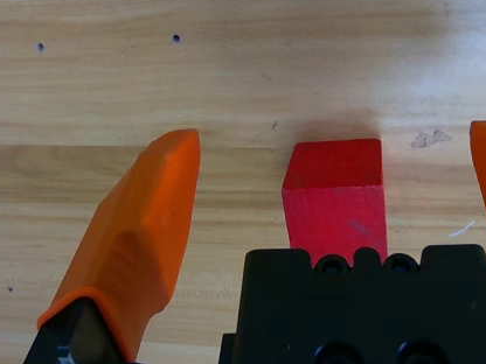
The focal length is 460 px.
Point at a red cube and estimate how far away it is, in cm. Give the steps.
Position in the image: (334, 198)
Edges: (283, 203), (385, 198)
Size in the image = √((385 − 283)² + (203 − 198)²) = 102 px
Real size ≈ 4.0 cm
Depth = focal length × real size / size in the image = 460 × 4.0 / 102 = 18.0 cm
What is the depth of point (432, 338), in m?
0.065
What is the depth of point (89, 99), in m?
0.222
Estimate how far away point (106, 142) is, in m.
0.231
